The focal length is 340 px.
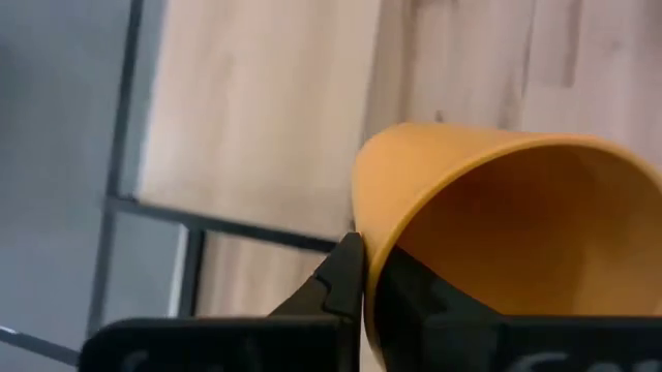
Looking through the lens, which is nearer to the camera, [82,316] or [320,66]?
[320,66]

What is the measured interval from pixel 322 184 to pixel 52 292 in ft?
6.341

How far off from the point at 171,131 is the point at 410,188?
0.269m

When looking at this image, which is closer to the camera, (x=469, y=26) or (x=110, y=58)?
(x=469, y=26)

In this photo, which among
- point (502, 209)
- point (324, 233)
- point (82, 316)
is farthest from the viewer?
point (82, 316)

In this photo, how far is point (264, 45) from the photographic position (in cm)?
27.4

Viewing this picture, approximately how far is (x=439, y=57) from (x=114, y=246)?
1.598 m

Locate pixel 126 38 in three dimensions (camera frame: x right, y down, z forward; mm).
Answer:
(-941, -684, 1504)

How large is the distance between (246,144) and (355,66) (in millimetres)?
106

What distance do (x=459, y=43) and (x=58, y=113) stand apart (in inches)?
75.81

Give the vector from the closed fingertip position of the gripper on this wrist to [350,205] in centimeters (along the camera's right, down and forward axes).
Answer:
(0.2, -0.7, 13.9)

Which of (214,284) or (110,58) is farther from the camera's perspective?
(110,58)

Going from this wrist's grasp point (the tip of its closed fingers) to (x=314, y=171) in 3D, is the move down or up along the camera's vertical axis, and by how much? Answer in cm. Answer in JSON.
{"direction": "up", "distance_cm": 3.3}

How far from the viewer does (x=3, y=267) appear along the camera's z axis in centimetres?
165.7

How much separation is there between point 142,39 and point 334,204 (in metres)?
1.635

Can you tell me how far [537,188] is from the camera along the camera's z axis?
4.96 inches

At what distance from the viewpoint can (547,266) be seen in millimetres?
126

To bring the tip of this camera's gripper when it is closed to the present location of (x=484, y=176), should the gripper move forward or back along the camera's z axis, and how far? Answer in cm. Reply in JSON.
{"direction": "forward", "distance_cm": 3.5}

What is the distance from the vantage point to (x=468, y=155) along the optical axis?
3.06 inches

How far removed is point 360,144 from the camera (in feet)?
0.818

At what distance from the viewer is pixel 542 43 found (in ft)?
1.154

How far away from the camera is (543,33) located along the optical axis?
13.86 inches

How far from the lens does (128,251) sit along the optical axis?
1.451 meters

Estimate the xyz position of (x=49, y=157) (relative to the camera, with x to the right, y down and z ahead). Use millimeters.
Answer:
(-1380, -154, 1604)

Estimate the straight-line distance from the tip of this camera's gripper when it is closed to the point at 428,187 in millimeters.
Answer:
41

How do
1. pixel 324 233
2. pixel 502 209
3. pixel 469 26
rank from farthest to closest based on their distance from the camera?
pixel 469 26 > pixel 324 233 > pixel 502 209

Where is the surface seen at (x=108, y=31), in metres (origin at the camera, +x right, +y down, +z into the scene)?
(-1.048, -0.733, 1.537)
